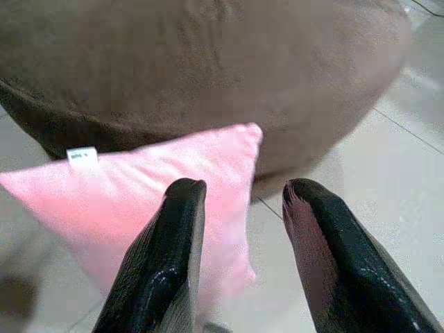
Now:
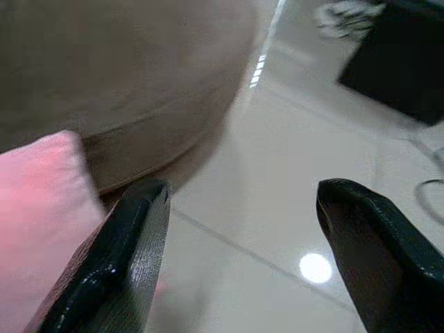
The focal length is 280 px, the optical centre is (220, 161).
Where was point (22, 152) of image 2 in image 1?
[220, 135]
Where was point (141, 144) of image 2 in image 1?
[288, 145]
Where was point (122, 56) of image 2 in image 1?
[297, 65]
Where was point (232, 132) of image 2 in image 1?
[337, 147]
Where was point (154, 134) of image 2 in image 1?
[301, 138]
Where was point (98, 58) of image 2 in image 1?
[279, 65]
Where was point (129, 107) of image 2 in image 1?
[294, 111]
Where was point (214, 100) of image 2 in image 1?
[355, 116]
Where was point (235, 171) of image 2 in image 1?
[335, 185]
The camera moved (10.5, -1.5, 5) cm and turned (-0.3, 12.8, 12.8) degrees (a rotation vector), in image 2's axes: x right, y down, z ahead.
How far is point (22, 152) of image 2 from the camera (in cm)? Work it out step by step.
In image 1: (220, 135)
Lens distortion: small
Corrected for the turn = (220, 135) rotated by (0.3, -12.8, -12.8) degrees = (151, 141)
Disparity in x = 151 - 22 = 129 px
Pixels from centre = 151 - 220 = -69 px
Depth = (focal length * move right - pixels from centre * move ahead) / disparity = (280 * 10.5 - (-69) * 5) / 129 = (2940 - (-345)) / 129 = 3285 / 129 = 25.5 cm
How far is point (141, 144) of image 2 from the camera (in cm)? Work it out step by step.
In image 1: (288, 145)
Lens distortion: small
Corrected for the turn = (288, 145) rotated by (0.3, -12.8, -12.8) degrees = (219, 137)
Disparity in x = 219 - 141 = 78 px
Pixels from centre = 219 - 220 = -1 px
Depth = (focal length * move right - pixels from centre * move ahead) / disparity = (280 * 10.5 - (-1) * 5) / 78 = (2940 - (-5)) / 78 = 2945 / 78 = 37.8 cm
